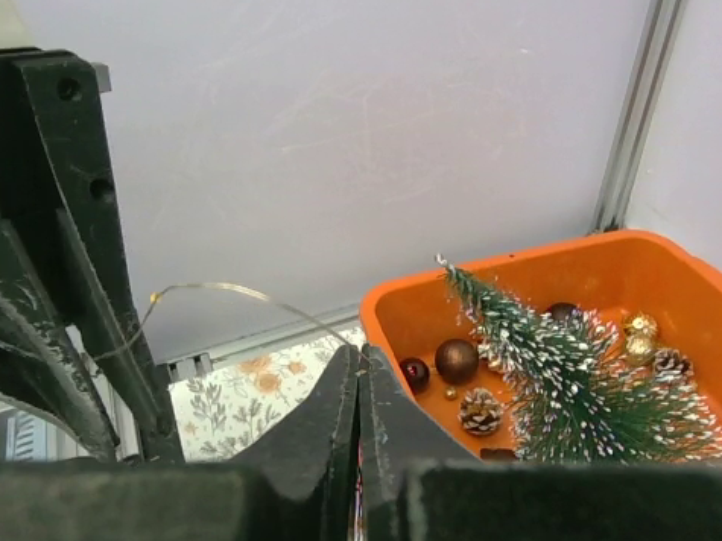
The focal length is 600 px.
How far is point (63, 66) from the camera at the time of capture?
184 millimetres

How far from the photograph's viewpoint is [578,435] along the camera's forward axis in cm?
21.1

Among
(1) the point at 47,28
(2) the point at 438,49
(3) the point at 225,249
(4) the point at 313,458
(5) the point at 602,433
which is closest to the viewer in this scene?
(4) the point at 313,458

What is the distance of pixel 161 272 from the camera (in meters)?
0.693

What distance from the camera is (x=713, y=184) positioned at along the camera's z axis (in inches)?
29.56

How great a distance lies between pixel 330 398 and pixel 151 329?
2.232 feet

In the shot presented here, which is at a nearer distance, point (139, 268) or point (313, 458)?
point (313, 458)

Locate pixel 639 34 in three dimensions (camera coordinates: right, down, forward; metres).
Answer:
(0.350, -0.297, 0.749)

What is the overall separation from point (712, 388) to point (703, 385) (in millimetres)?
12

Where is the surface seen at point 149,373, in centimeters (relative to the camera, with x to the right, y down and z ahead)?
(-6.7, 3.2, 18.7)

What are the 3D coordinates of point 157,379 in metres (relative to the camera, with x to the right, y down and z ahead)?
(-0.065, 0.035, 0.189)

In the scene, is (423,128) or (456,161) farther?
(456,161)

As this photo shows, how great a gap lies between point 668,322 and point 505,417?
23.8cm

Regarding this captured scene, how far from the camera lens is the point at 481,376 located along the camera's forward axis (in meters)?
0.652

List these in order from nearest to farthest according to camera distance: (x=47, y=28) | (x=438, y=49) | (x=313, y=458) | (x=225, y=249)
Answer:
(x=313, y=458) → (x=47, y=28) → (x=438, y=49) → (x=225, y=249)

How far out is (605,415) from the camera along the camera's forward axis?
0.681 feet

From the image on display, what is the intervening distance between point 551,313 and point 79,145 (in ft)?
1.937

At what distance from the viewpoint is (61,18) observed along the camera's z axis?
1.676ft

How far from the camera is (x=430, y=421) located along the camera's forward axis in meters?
0.094

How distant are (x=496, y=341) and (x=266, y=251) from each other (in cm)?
54.7

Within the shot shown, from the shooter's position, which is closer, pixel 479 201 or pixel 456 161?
pixel 456 161

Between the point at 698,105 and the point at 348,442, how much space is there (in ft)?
2.644

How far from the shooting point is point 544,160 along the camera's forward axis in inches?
32.17
